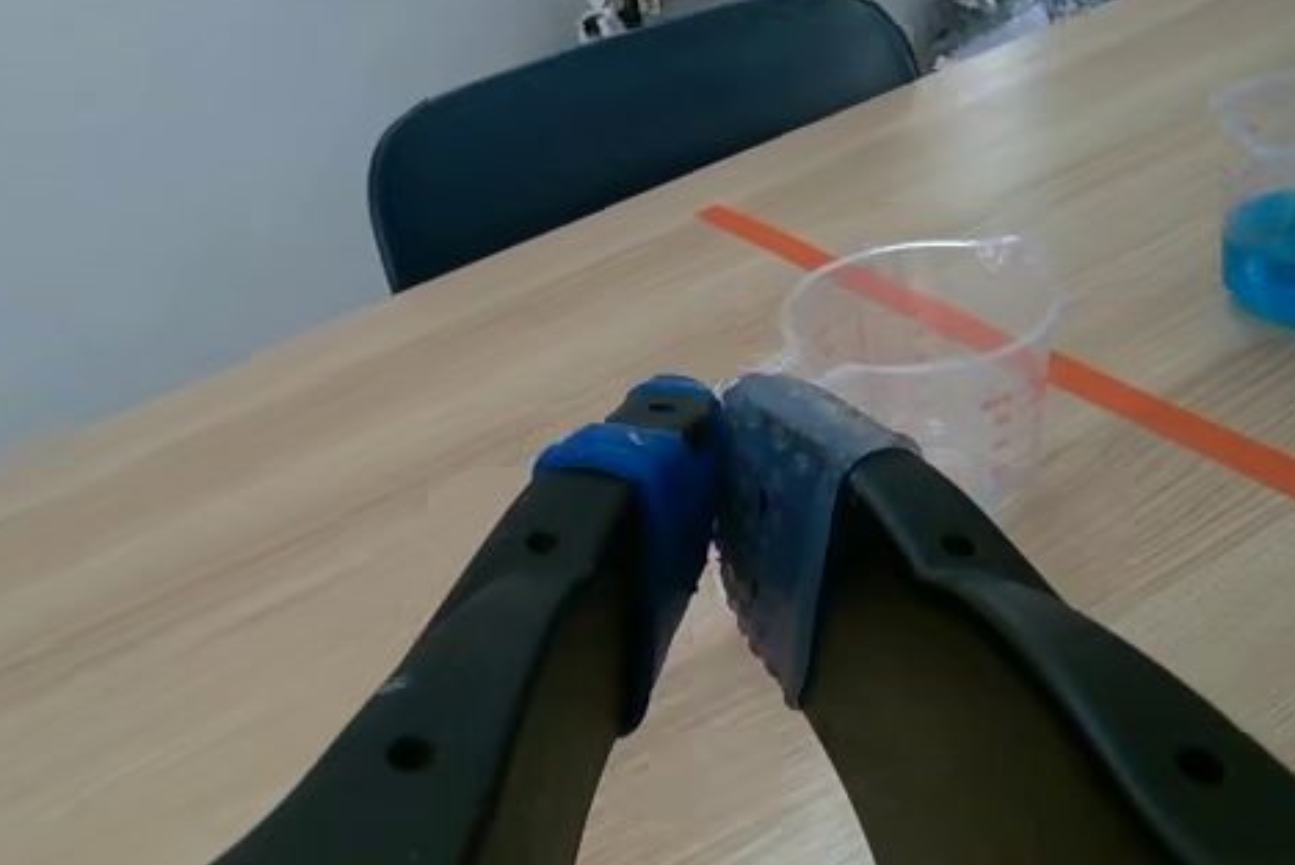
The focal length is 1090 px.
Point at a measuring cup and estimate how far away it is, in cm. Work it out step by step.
Position in the image: (920, 333)
Opposite edges: (830, 265), (1043, 399)
Size in the image = sqrt((1043 - 830)^2 + (399 - 265)^2) = 252 px
Real size: about 9.4 cm
Distance = focal length * real size / size in the image = 1090 * 9.4 / 252 = 40.7 cm
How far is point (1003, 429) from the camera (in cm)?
36.6
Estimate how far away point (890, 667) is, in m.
0.079
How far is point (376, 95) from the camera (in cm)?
200.1
